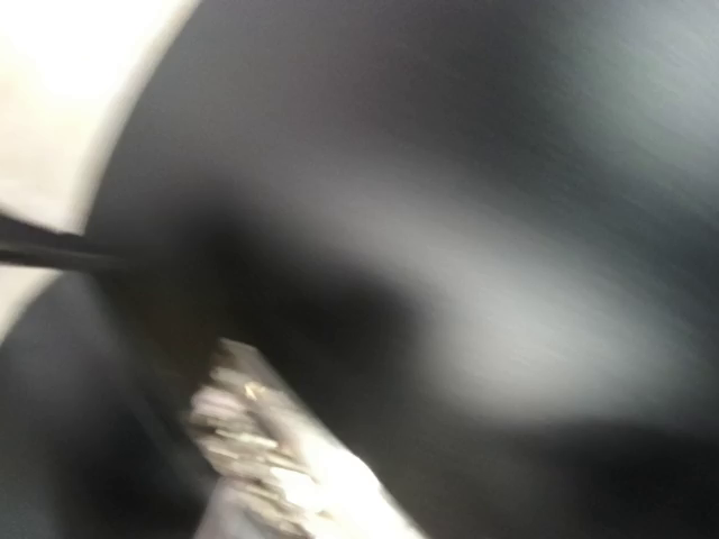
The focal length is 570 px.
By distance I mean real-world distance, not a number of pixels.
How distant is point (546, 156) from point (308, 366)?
0.10m

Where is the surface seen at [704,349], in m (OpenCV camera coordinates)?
(0.087, 0.020, 0.128)

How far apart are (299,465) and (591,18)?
16.0 cm

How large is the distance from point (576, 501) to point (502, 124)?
10.5 cm

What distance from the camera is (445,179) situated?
0.16 m

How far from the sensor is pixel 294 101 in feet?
0.62

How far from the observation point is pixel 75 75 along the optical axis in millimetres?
289

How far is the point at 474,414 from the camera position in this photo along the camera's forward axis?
0.15m

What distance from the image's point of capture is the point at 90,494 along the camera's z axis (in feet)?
0.67

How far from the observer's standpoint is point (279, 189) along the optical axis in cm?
18.6

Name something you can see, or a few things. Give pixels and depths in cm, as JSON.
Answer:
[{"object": "folder", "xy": [506, 225], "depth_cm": 15.3}, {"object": "clip", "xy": [270, 449], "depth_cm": 18.2}]

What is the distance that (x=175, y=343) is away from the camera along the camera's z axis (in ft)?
0.68

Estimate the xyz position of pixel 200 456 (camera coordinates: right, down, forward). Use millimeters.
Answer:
(-54, 65, 191)

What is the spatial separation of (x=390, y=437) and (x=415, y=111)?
97 mm

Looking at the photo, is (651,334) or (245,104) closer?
(651,334)

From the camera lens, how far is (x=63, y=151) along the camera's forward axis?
0.27 metres

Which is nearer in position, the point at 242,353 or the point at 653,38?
the point at 653,38
